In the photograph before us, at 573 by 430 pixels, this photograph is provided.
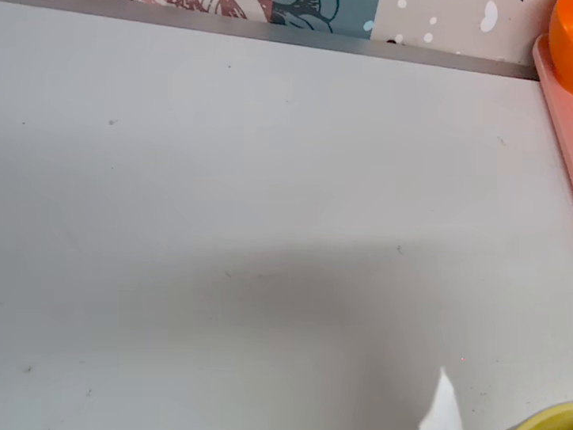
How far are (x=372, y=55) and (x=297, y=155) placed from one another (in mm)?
144

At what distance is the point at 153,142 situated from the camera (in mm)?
375

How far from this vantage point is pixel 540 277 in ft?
1.222

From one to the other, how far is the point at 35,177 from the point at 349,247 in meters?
0.175

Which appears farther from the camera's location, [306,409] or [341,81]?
[341,81]

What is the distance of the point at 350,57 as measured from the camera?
0.449 meters

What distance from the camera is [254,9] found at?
47.4 centimetres

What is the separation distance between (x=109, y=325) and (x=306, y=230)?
0.387 feet

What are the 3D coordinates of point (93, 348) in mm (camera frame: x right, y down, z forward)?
(-89, 63, 309)

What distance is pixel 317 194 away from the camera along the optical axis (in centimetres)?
37.7

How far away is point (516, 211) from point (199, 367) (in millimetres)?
254

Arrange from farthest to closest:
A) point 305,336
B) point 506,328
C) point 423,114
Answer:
point 423,114 → point 506,328 → point 305,336

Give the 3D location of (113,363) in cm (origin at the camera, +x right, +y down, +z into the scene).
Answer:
(-8.0, 7.0, 30.7)

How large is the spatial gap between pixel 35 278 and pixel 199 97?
14.5 centimetres

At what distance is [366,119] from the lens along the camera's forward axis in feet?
1.371

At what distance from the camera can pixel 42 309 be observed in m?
0.317

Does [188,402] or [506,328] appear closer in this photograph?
[188,402]

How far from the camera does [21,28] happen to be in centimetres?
40.1

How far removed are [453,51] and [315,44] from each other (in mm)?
146

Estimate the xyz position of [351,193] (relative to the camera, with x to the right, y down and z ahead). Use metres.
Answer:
(0.047, -0.014, 0.382)

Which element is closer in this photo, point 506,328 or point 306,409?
point 306,409

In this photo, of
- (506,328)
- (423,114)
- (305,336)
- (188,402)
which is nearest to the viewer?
(188,402)

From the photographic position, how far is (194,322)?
1.058 ft
